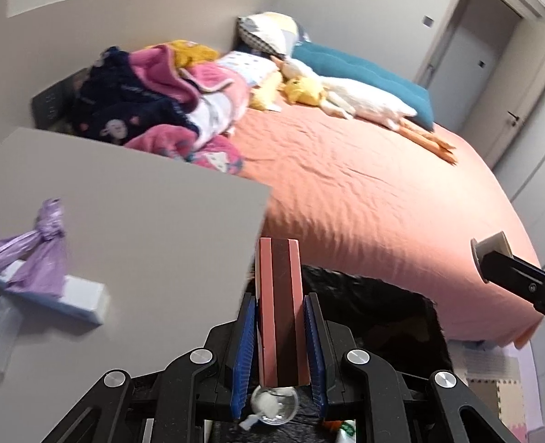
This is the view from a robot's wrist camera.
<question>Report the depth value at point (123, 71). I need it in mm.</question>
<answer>436 mm</answer>
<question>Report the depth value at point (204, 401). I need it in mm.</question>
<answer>64 mm</answer>
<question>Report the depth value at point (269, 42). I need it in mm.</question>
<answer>1443 mm</answer>
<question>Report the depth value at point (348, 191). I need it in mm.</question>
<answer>916 mm</answer>
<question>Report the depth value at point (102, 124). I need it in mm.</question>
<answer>445 mm</answer>
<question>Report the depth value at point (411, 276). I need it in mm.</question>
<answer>832 mm</answer>
